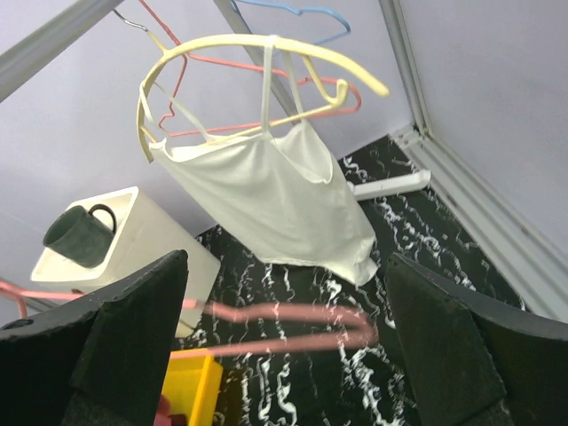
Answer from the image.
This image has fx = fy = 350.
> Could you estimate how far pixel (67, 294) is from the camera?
~70.3 cm
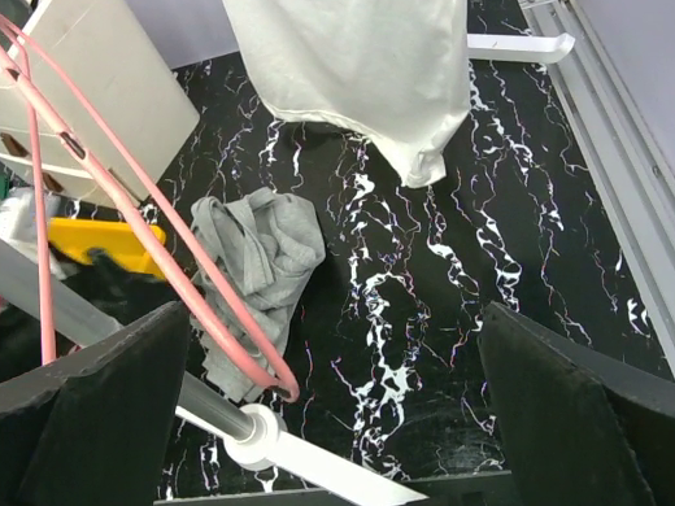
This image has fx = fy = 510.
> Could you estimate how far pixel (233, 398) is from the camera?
~53.3 cm
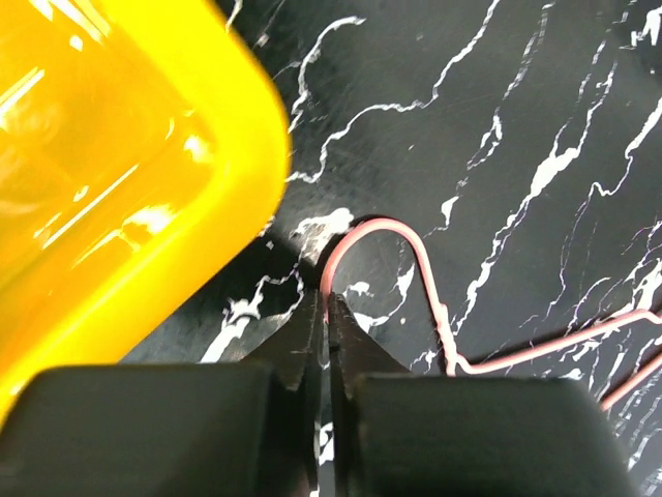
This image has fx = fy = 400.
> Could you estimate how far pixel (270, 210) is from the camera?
~7.0 cm
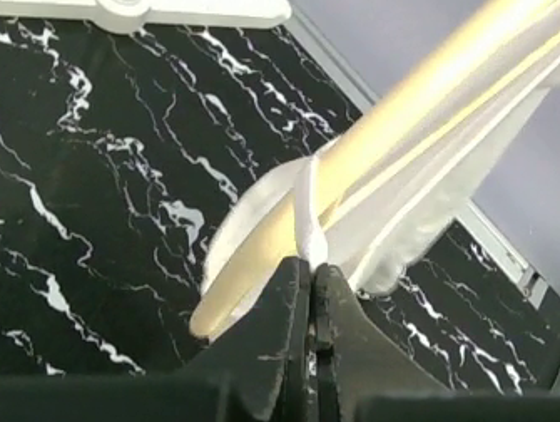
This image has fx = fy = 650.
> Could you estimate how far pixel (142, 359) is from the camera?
~48.6 cm
